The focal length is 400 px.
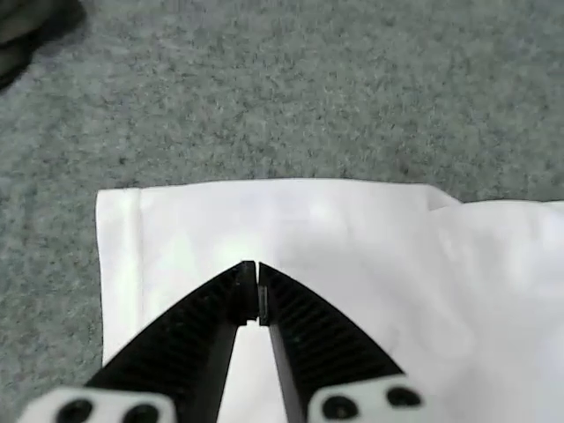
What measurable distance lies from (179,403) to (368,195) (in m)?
0.165

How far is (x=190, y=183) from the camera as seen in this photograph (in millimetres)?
206

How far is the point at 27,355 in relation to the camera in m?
0.172

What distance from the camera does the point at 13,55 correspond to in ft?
0.670

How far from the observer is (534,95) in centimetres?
25.8

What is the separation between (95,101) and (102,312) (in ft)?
0.360

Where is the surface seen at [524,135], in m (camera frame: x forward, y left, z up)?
(0.247, -0.155, 0.044)

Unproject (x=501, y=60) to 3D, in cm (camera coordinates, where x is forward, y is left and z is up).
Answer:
(26.4, -15.1, 9.6)

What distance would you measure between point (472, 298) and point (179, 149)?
0.562 feet

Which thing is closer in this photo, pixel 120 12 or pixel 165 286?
pixel 165 286

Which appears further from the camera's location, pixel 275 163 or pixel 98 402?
pixel 275 163

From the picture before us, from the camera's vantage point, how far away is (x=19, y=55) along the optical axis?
20.7cm

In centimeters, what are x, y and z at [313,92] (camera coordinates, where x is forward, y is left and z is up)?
(23.5, -2.5, 6.7)

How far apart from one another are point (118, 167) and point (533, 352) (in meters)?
0.231

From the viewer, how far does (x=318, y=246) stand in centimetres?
20.5

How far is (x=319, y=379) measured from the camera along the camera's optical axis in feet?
0.272

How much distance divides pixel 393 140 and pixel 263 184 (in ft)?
0.270

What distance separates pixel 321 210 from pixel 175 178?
0.078 metres

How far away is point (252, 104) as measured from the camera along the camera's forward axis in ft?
0.744

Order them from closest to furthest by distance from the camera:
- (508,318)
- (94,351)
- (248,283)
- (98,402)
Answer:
(98,402), (248,283), (94,351), (508,318)

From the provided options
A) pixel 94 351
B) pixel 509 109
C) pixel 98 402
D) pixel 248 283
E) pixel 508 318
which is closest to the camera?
pixel 98 402

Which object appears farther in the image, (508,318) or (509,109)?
(509,109)

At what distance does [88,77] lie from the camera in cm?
21.7
